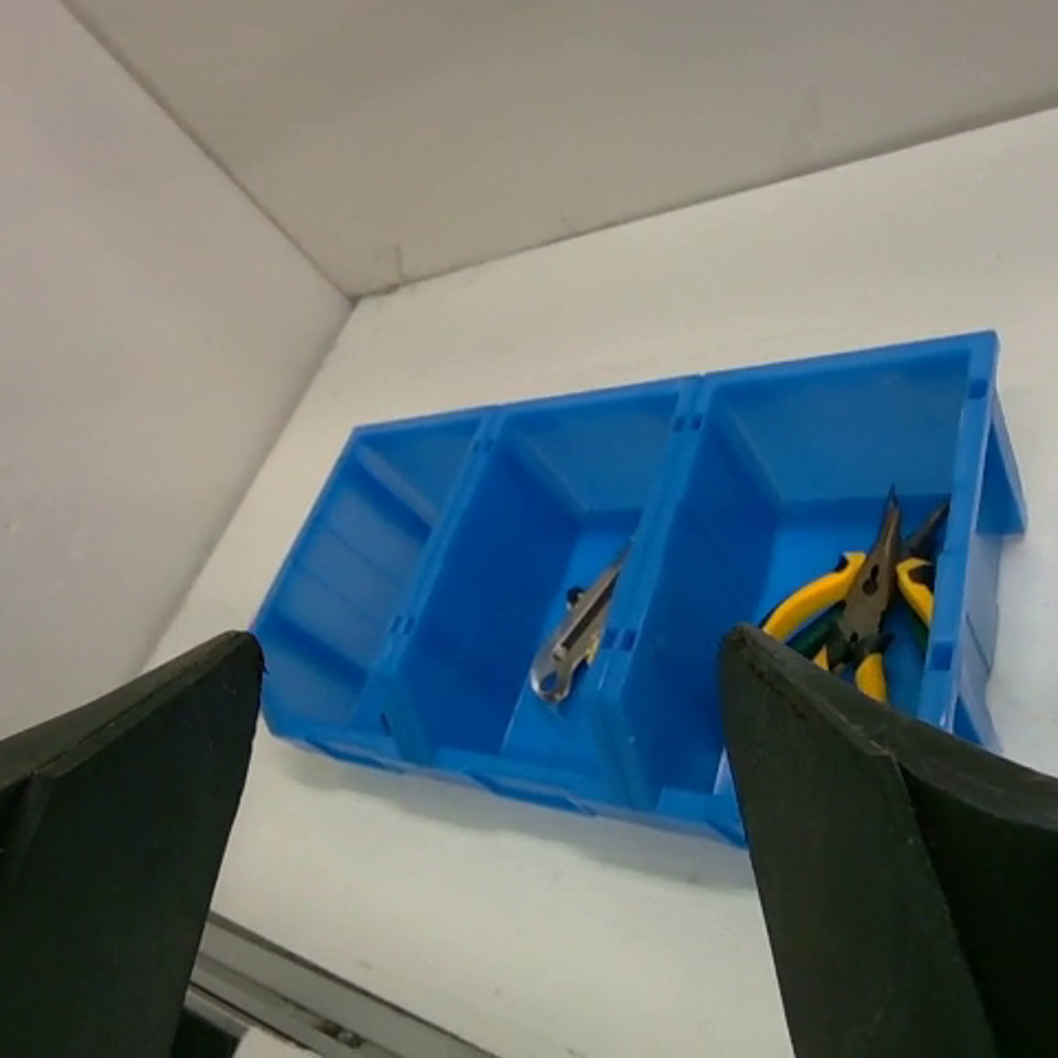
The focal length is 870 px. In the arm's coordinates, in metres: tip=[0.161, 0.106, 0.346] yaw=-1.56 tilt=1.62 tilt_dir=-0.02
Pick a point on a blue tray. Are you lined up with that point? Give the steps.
Blue tray: at (450, 534)
Spot straight below the gripper: (951, 1050)
Gap right in the picture ~ -0.179 m
Gap up in the picture ~ 0.284 m
Picture right, in the arm's axes = (cos(yaw), sin(yaw)) = (cos(-1.56), sin(-1.56)) = (0.011, -1.000)
Picture up, in the arm's axes = (-sin(yaw), cos(yaw)) = (1.000, 0.011)
Move = gap right * picture right + gap up * picture up = -0.179 * (0.011, -1.000) + 0.284 * (1.000, 0.011) = (0.282, 0.182) m
New position = tip + move = (0.161, 0.106) + (0.282, 0.182) = (0.443, 0.288) m
Distance to move = sqrt(0.282**2 + 0.182**2) = 0.336 m
Lined up (within 0.02 m)? 0.336 >= 0.02, so no
